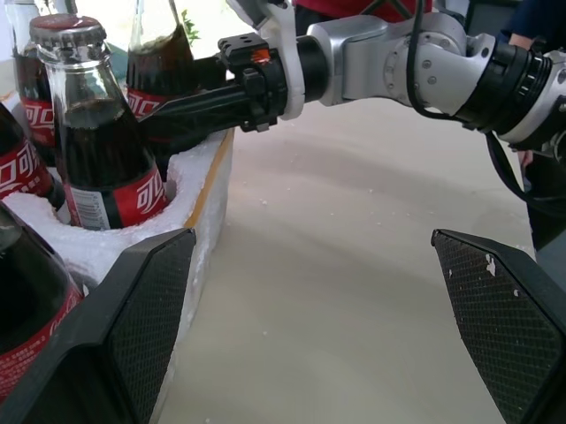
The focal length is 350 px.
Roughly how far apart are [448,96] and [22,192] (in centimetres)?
27.2

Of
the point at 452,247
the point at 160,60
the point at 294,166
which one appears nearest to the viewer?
the point at 452,247

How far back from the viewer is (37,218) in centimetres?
17.1

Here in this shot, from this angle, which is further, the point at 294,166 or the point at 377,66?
the point at 294,166

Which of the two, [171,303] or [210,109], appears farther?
[210,109]

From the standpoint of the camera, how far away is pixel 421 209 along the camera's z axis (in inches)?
14.47

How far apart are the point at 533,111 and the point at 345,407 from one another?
230 mm

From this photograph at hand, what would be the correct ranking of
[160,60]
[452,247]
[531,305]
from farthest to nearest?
[160,60], [452,247], [531,305]

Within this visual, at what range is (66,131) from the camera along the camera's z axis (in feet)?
0.523

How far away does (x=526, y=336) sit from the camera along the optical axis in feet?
0.209

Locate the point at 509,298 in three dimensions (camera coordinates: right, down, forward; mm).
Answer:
(45, 17, 69)

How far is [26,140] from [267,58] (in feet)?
0.493

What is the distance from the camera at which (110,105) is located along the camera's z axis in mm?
161

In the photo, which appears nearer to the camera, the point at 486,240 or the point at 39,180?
the point at 486,240

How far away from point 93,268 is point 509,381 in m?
0.152

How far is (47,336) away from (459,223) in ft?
1.160

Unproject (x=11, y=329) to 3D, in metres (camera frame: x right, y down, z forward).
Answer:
(-0.091, 0.039, 0.115)

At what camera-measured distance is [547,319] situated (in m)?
0.060

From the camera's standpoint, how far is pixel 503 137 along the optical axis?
0.830 ft

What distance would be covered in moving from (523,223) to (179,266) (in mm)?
392

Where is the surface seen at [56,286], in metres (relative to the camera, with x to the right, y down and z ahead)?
(-0.083, 0.027, 0.127)

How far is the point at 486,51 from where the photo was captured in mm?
227

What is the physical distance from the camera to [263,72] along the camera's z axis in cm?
22.4
